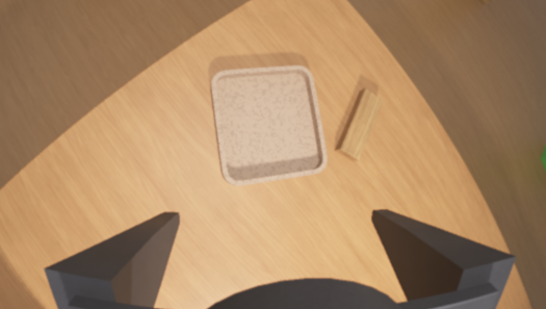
**What is the distance between the camera and the block at column 359, row 125 (centimeters)?**
Approx. 44.2cm

**which is deeper the tray at column 267, row 124 or point column 545, row 195**
Point column 545, row 195

**Between point column 95, row 213 and point column 481, row 118, which is at greater depth?**
Point column 481, row 118

**Point column 508, row 227 is less than 300cm from camera, true? Yes or no?**
Yes

**distance camera point column 537, row 114
[centimeters]**
Approx. 156.3cm

**Depth of point column 280, row 136 from the viewer (centimeters)?**
Approx. 42.8cm

**How much distance separates the camera from point column 166, row 139 (centimeters)?**
Approx. 39.1cm

